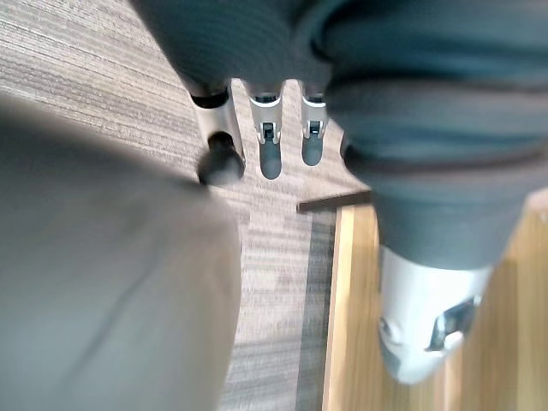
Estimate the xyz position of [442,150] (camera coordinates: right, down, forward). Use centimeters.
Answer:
(2.8, -1.1, 4.5)

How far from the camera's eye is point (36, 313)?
82 millimetres

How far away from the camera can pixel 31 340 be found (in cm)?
7.9

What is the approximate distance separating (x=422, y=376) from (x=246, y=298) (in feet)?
1.248

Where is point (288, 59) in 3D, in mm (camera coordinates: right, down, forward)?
(2, -37, 62)

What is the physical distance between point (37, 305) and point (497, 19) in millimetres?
134

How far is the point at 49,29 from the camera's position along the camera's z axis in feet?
1.013

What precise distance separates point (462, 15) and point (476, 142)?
19 mm

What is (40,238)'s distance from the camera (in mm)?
93

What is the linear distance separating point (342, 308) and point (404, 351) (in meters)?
0.369

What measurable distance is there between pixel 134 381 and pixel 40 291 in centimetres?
4.5

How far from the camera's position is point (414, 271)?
0.056 m

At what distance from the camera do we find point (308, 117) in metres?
0.144

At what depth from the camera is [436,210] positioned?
49mm

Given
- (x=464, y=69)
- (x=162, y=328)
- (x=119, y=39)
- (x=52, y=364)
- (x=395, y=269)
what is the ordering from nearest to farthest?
(x=464, y=69)
(x=395, y=269)
(x=52, y=364)
(x=162, y=328)
(x=119, y=39)

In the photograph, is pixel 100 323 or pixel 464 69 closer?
pixel 464 69

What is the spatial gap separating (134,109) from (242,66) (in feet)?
1.169

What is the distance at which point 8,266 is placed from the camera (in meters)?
0.084

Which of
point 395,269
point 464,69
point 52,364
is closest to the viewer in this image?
point 464,69

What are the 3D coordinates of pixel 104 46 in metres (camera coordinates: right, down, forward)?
(-0.235, -0.217, 0.340)

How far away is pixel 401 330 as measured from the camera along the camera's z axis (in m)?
0.063

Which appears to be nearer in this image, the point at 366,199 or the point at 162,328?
the point at 162,328

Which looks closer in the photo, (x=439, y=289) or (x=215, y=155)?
(x=439, y=289)
